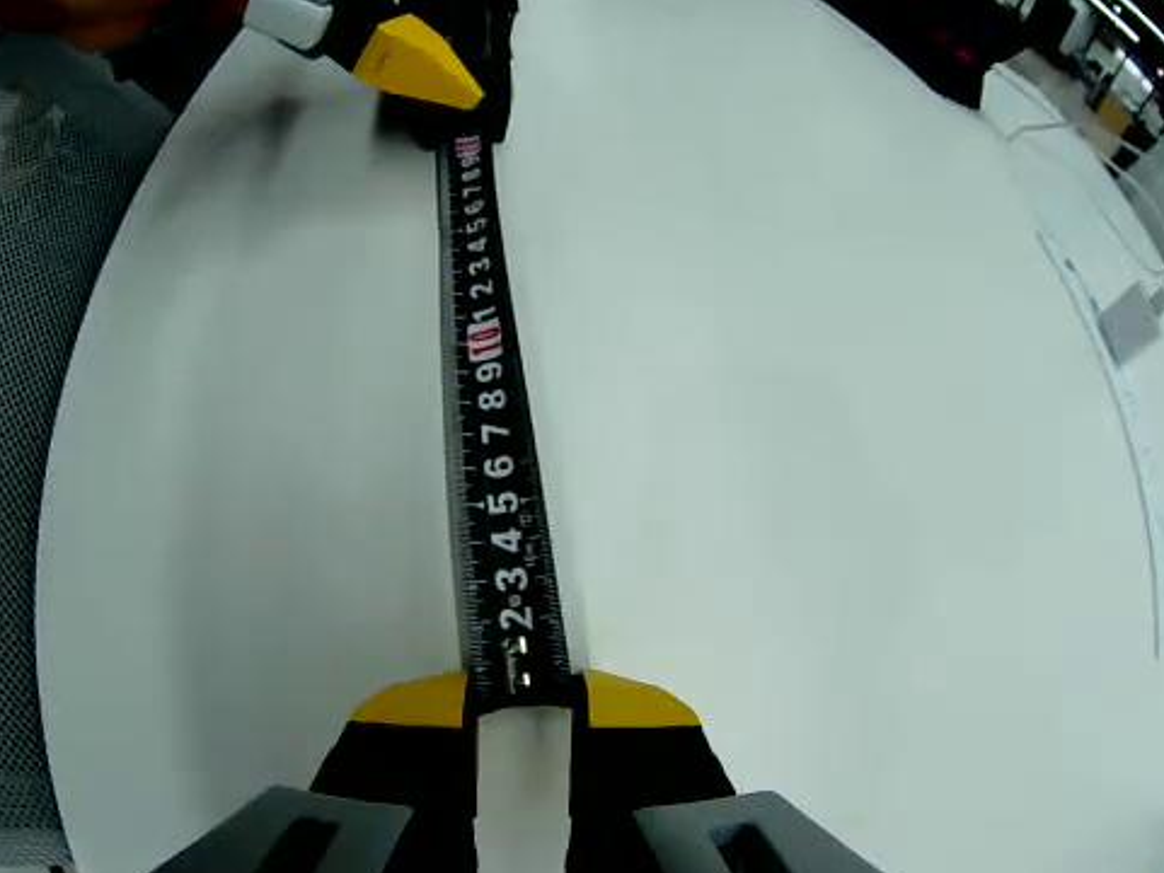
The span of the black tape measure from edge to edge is 21 millimetres.
